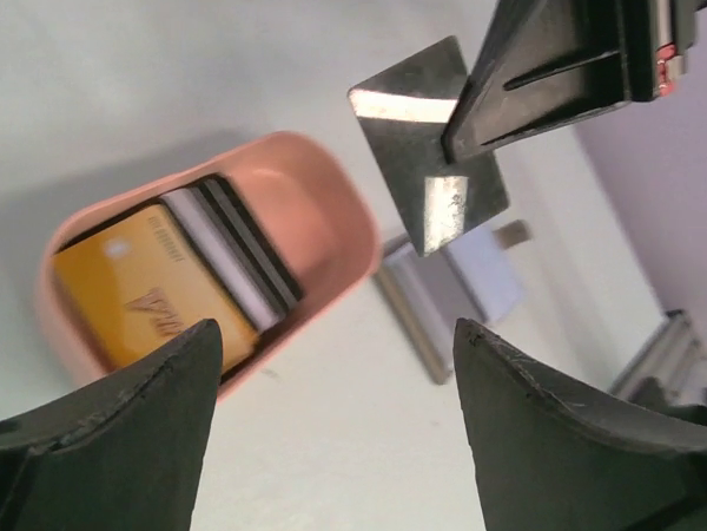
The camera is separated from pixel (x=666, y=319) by 706 mm.
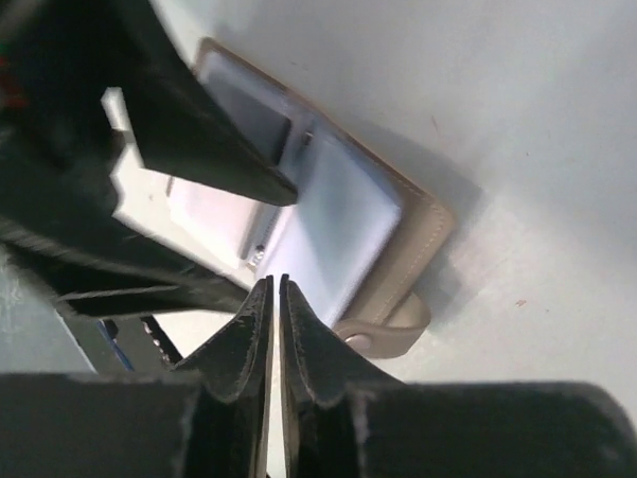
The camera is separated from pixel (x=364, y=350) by 189 mm.
